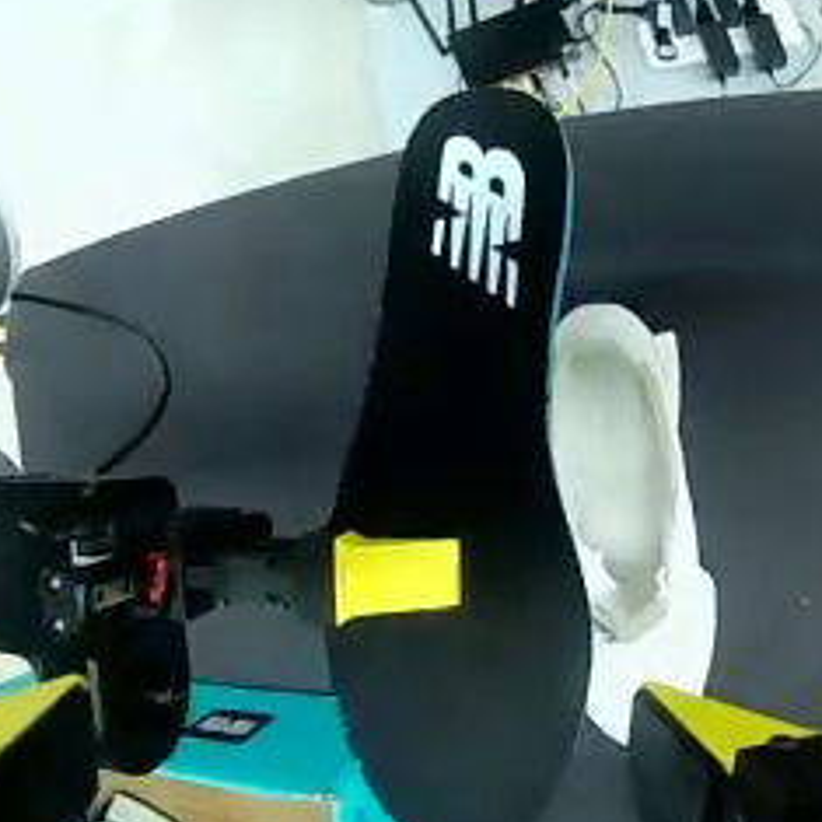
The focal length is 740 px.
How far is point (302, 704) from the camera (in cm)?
54.8
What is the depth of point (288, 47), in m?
1.37
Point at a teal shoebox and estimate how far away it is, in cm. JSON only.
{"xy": [260, 774], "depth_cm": 43.2}
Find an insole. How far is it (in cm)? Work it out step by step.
Position in the image: (463, 697)
Endpoints: (344, 468), (550, 468)
Span in pixels = 550 - 344 = 206 px
Physical span: about 6.6 cm
Depth = focal length * physical span / span in pixels = 740 * 6.6 / 206 = 23.7 cm
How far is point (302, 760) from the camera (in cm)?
44.8
